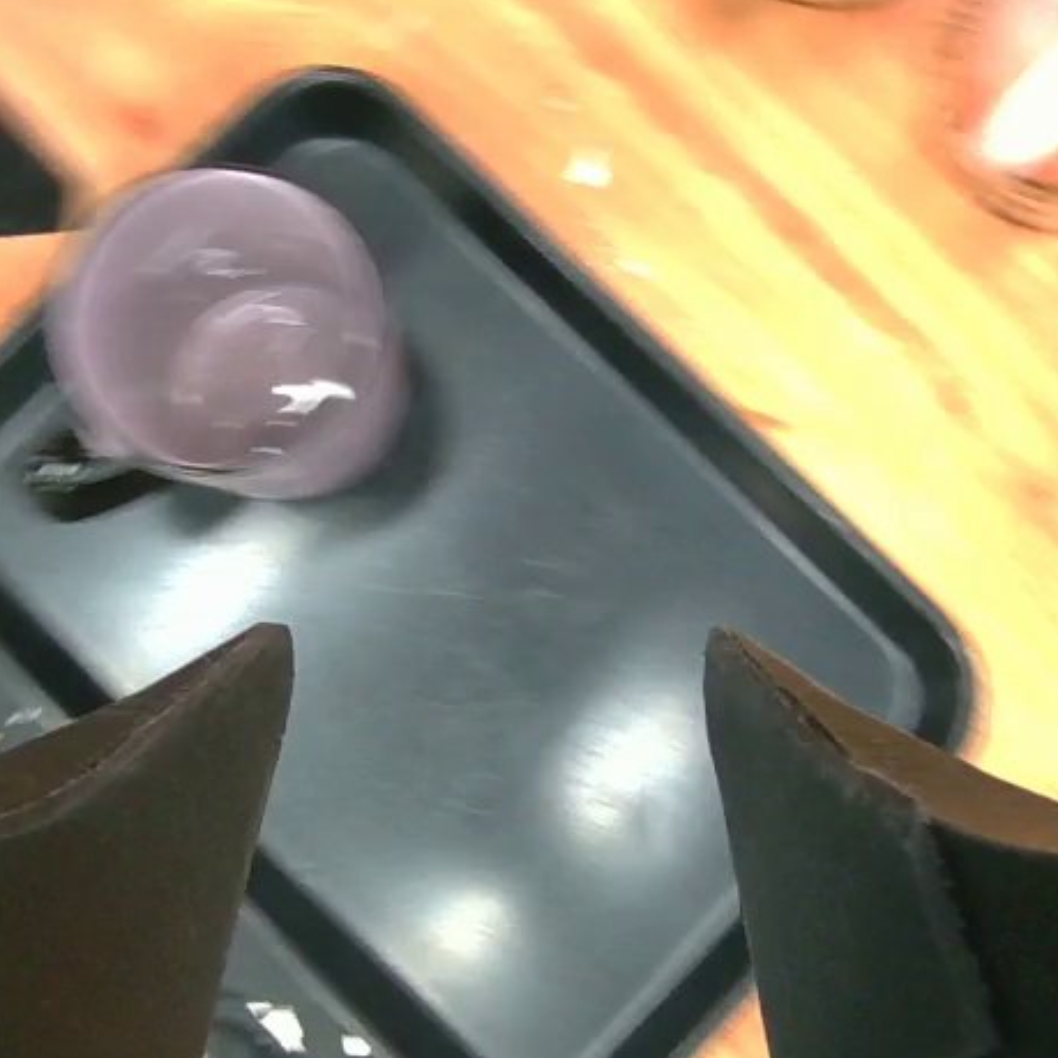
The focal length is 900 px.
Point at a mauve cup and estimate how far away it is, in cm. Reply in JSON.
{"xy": [224, 349], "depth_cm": 30.9}
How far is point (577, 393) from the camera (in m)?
0.33
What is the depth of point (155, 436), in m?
0.26
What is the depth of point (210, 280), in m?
0.29
